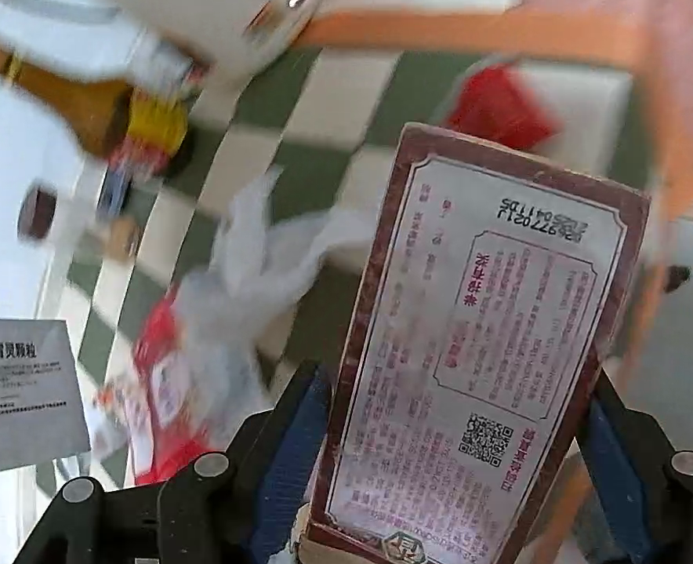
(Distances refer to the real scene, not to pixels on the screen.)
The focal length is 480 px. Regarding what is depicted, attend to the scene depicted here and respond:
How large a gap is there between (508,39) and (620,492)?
276 millimetres

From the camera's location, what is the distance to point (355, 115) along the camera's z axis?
325 millimetres

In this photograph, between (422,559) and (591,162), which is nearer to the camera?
(422,559)

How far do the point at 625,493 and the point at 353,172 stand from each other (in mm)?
270

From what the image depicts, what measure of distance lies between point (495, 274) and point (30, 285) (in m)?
0.594

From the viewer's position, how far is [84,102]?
35.1 centimetres

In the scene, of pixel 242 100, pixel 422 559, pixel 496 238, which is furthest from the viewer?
pixel 242 100

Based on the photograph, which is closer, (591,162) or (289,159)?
(591,162)

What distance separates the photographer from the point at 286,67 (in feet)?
1.256

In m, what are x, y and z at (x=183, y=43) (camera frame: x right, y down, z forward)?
(-0.142, -0.188, 0.349)

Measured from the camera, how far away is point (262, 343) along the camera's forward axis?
1.095 feet

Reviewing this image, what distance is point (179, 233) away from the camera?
1.385 ft

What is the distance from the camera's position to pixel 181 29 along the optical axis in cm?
33.2

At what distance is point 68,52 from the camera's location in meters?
0.462

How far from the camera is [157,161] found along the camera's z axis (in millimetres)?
413

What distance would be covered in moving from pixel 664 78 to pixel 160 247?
17.50 inches

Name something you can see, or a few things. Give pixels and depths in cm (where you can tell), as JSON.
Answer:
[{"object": "maroon-bordered medicine carton", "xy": [490, 363], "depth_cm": 11.3}, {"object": "white printed sachet", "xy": [13, 391]}, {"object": "crumpled white tissue", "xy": [272, 253], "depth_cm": 31.9}]

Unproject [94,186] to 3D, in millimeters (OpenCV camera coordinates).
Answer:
(-321, -109, 542)
